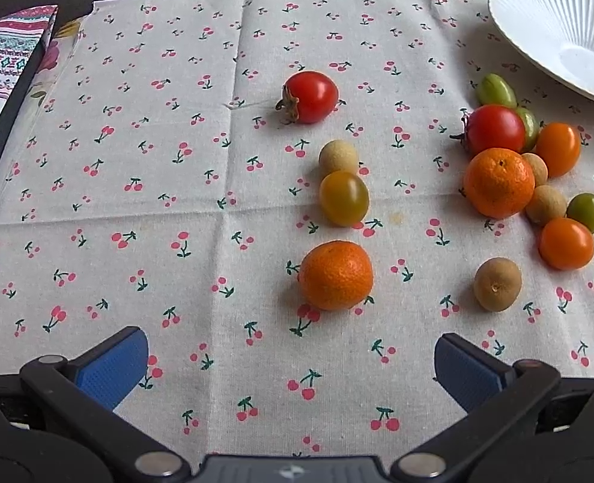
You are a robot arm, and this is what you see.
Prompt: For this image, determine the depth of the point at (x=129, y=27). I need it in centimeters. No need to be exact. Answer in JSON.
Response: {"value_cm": 41}

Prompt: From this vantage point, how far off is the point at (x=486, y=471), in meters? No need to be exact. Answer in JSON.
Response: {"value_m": 0.06}

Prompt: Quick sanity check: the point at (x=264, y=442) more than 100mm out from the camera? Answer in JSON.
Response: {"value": true}

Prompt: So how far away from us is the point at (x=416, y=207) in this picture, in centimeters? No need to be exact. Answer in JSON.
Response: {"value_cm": 27}

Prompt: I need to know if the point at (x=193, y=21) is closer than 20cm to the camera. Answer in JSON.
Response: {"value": false}

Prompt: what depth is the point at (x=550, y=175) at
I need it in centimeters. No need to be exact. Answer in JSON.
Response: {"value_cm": 27}

